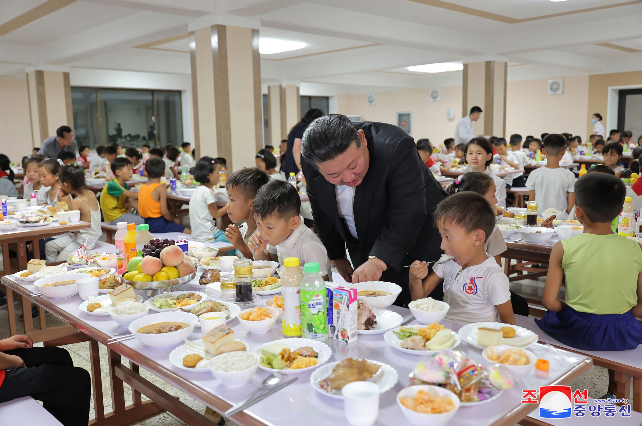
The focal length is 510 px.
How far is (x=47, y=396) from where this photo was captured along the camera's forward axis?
1822 mm

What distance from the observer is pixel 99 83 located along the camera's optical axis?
41.5 ft

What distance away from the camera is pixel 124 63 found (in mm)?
11273

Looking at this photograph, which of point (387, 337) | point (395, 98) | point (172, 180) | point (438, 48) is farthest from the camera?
point (395, 98)

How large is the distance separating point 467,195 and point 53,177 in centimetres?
381

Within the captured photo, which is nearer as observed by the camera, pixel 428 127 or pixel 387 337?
pixel 387 337

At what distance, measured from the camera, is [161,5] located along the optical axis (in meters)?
5.62

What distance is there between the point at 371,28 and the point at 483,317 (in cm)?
679

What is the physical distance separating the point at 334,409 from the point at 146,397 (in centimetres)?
163

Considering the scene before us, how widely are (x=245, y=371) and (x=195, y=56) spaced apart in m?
5.78

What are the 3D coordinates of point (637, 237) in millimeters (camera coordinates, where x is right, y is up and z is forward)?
(1680, -131, 2688)

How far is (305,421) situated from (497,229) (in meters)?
1.88

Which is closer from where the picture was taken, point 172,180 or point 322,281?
point 322,281

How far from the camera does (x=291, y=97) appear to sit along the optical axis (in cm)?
1341

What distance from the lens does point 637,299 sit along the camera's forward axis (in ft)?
6.70

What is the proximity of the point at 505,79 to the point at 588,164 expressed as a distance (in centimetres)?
226

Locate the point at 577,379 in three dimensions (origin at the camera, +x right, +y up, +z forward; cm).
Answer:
(131, -85, 259)

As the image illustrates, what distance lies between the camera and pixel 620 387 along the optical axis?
1.83 m

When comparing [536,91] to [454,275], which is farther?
[536,91]

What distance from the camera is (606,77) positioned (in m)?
13.7

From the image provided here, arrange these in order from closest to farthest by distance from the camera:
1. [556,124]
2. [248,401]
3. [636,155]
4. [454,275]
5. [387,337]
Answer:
[248,401] → [387,337] → [454,275] → [636,155] → [556,124]

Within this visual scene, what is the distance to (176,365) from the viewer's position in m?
1.31

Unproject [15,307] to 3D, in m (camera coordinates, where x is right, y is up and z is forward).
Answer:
(-2.36, -0.73, 3.92)
